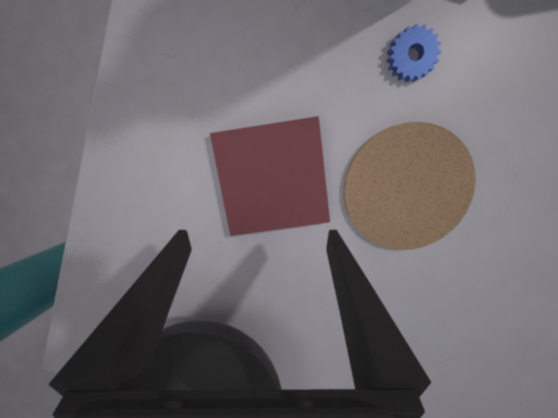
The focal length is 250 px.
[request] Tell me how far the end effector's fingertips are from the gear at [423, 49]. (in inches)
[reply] Approximately 6.0 inches.
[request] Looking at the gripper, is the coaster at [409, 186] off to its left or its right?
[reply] Right.
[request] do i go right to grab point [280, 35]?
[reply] Yes.
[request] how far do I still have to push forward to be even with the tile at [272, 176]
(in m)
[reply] Approximately 0.053 meters.
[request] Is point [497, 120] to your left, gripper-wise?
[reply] No.
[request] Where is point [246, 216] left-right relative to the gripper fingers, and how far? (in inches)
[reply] Left 0.5 inches.
